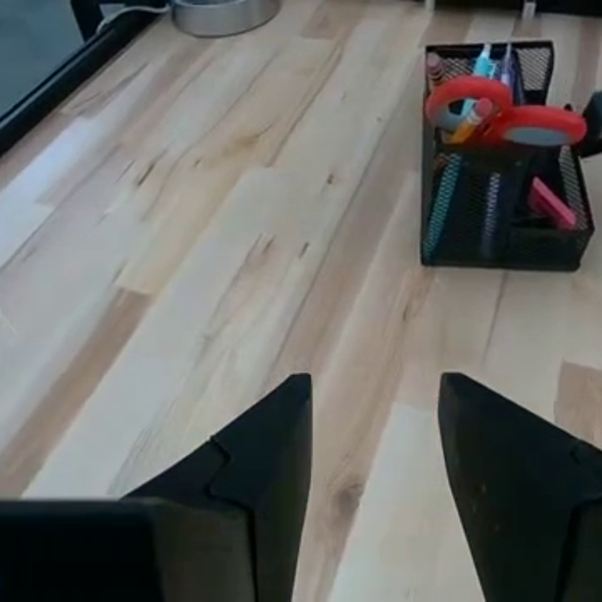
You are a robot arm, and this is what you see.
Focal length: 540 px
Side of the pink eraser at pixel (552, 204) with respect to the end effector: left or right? right
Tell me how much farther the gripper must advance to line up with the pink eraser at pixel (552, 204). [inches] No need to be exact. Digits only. 10
